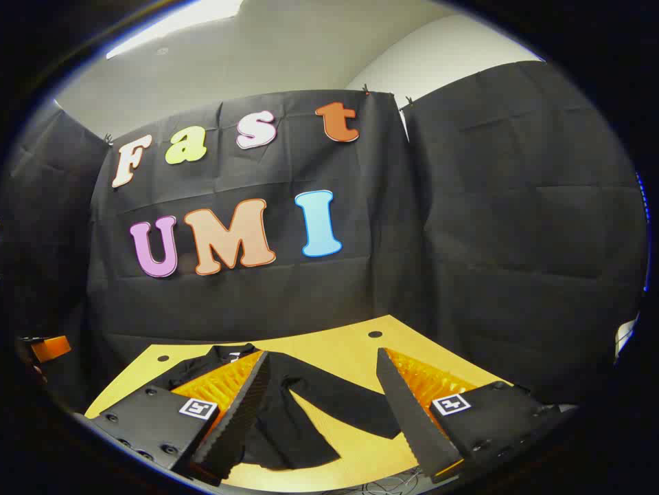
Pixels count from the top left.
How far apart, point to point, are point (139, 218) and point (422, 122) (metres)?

1.511 metres.

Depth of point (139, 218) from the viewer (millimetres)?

801 millimetres.

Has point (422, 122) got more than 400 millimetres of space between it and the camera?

Yes.

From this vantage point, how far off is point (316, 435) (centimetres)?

29.7 centimetres.

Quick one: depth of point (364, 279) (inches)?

37.4 inches.

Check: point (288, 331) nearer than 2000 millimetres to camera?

Yes.

